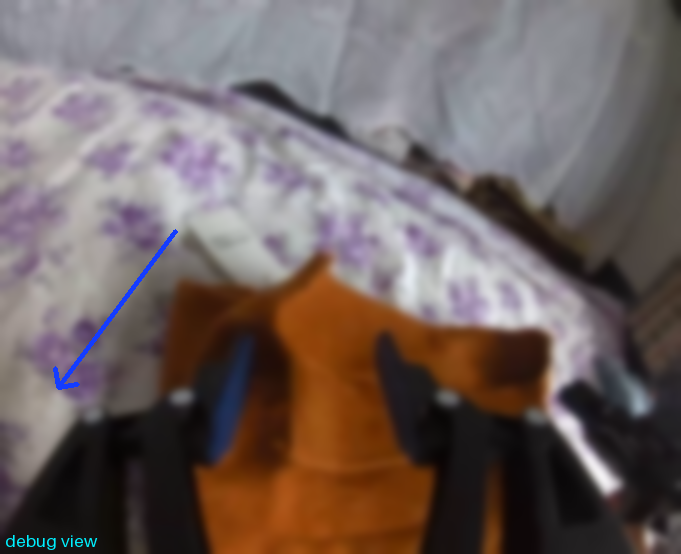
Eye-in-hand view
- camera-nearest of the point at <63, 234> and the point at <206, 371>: The point at <206, 371>
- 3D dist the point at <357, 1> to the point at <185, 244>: 41.1 centimetres
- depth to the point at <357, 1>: 30.9 centimetres
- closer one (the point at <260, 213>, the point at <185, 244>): The point at <185, 244>
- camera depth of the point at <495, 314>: 34.0 centimetres
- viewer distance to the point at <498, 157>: 45.8 centimetres
